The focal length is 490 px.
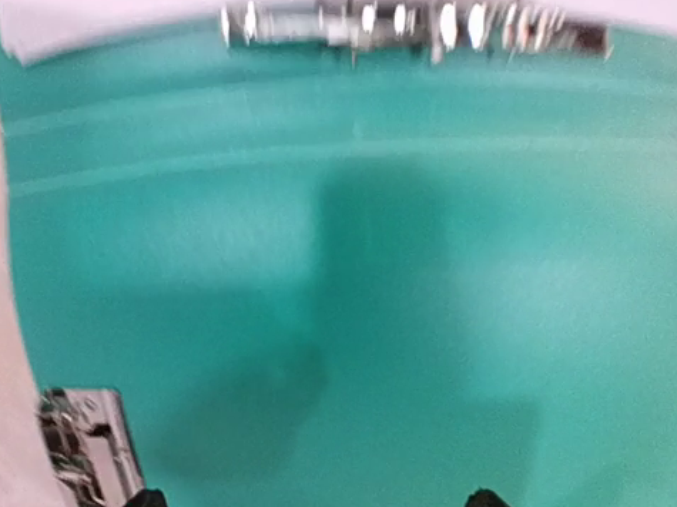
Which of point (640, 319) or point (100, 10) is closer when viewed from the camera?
point (100, 10)

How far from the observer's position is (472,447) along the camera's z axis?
15.9 cm

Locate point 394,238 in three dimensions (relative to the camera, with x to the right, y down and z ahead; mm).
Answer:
(17, -5, 147)

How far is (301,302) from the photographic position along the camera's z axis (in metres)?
0.15

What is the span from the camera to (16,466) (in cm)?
15.2

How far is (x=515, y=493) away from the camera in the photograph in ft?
0.54

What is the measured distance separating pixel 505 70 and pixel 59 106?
5.69 inches

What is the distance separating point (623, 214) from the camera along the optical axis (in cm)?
15.1

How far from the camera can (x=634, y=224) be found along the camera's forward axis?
15.2cm

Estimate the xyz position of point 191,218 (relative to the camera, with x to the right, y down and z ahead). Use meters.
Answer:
(-0.044, -0.011, 0.143)

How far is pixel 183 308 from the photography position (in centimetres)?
14.6

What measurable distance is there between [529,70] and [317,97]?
0.07 metres

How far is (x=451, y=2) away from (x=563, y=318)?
0.364ft

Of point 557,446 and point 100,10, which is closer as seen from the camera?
point 100,10

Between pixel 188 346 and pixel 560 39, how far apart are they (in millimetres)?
159

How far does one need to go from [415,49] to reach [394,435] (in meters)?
0.13

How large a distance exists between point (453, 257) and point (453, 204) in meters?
0.02

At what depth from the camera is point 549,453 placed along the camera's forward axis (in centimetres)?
16.2

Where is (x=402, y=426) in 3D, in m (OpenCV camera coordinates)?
(0.022, 0.058, 0.156)

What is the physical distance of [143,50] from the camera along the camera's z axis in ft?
0.44
